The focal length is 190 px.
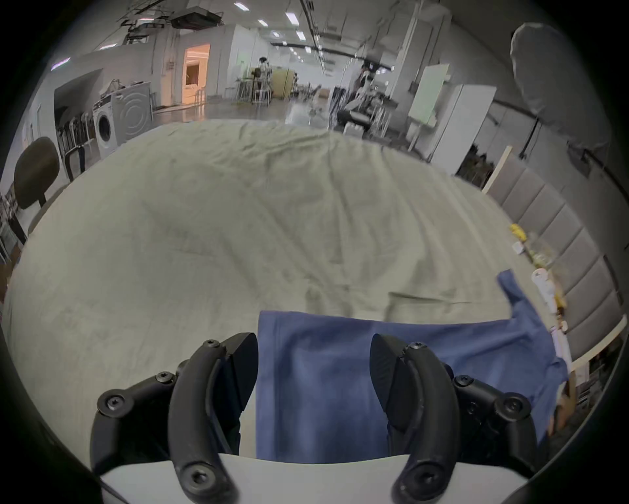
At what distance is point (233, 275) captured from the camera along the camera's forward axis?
0.172 metres

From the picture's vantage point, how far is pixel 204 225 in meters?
0.207

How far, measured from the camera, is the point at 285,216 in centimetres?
24.5

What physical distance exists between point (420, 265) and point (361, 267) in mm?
97

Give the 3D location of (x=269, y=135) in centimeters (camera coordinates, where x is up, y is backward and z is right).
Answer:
(36.1, -49.2, -13.9)

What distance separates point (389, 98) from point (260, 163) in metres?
4.009

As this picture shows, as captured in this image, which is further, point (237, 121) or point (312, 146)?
point (237, 121)

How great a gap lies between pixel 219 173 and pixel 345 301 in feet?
0.993

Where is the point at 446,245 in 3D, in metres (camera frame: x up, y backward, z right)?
(0.013, -0.290, 0.243)

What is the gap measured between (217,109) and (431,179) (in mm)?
5014

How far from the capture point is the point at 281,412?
0.325 ft

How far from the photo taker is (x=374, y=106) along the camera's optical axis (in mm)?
2827

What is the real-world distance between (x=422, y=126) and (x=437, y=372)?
4.479 meters

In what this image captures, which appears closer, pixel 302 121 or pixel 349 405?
pixel 349 405

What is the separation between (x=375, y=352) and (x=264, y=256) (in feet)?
0.483

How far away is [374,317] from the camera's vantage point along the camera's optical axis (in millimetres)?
172

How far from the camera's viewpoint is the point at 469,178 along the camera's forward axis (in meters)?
2.175

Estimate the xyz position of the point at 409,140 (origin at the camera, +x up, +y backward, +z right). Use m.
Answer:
(2.591, -3.463, 2.173)

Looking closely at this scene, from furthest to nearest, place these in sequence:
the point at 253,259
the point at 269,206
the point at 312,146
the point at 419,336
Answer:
the point at 312,146 → the point at 269,206 → the point at 253,259 → the point at 419,336

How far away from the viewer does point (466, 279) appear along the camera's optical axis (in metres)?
0.244

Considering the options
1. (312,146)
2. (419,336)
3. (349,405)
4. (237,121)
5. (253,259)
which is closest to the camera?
(349,405)

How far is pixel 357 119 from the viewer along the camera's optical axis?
2.874 meters

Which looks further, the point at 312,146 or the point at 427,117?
the point at 427,117
